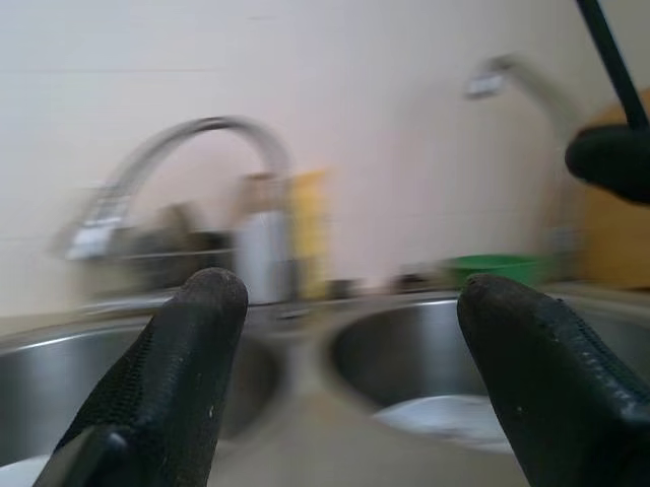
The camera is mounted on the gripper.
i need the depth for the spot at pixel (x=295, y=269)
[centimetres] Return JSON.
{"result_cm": 53.8}
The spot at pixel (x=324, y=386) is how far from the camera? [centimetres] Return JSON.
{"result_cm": 36.0}
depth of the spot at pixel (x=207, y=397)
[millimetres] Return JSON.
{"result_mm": 72}
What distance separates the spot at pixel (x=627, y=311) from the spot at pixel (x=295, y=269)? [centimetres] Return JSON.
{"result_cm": 40.9}
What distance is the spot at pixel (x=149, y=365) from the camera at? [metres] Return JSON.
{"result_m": 0.062}
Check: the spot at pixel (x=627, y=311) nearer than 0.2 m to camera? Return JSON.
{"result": false}
